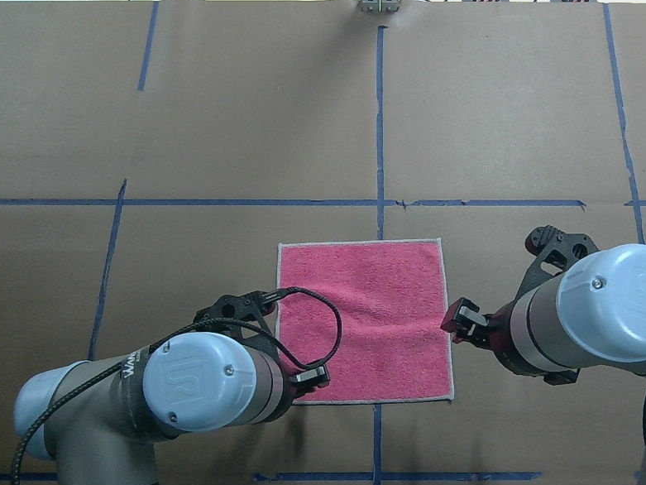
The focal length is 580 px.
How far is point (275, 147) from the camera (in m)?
0.93
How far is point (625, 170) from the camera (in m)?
0.93
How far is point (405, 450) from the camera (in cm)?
76.5
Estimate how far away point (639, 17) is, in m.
1.03
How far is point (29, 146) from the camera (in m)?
0.93
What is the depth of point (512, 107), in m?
0.97
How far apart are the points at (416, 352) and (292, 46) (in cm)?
57.8
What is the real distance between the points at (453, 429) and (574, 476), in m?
0.17
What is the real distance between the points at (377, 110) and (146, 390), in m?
0.65
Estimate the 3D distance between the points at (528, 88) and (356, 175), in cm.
33.4
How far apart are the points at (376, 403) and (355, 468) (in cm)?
8.8
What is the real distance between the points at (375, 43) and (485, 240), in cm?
41.2
